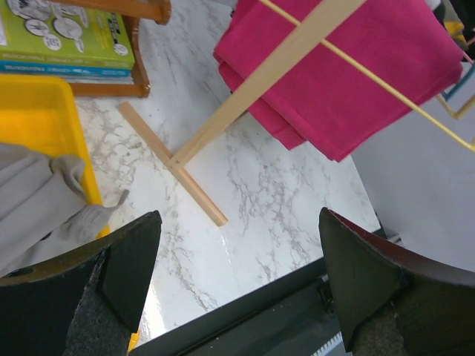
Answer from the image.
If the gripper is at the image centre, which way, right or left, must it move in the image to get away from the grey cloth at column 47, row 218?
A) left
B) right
B
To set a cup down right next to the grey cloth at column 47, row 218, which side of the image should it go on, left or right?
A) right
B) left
B
